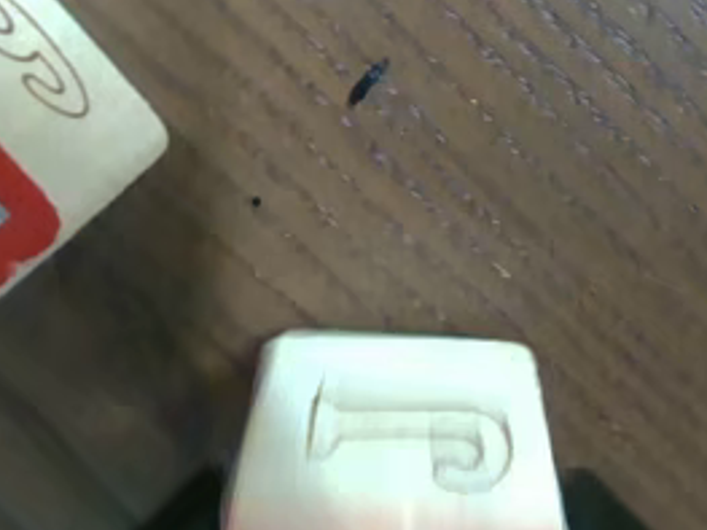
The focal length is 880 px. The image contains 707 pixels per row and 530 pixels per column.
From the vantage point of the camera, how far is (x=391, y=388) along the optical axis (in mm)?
91

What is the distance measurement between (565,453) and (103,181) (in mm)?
64

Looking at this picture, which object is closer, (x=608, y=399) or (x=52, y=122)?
(x=52, y=122)

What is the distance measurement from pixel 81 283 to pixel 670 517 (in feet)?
0.256

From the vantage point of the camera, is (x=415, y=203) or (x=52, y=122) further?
(x=415, y=203)

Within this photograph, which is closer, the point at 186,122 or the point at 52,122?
the point at 52,122

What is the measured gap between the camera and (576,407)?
10.6 centimetres

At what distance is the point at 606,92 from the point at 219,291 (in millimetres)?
49

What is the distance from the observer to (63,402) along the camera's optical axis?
111mm

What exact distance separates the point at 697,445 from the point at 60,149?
80mm

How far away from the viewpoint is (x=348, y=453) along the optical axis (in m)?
0.083

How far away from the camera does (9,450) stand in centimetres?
11.5

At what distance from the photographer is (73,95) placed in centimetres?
8.2

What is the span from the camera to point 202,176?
99 mm

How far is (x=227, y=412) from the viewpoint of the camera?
0.361 feet

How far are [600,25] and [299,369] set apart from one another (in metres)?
0.048

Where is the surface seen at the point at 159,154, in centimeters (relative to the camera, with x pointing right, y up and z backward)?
(-2.1, 1.2, -9.4)

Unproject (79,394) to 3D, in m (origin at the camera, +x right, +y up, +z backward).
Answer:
(-0.034, -0.016, -0.111)

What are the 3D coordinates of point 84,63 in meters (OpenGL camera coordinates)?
(-0.027, 0.021, -0.089)

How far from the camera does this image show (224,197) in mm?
99
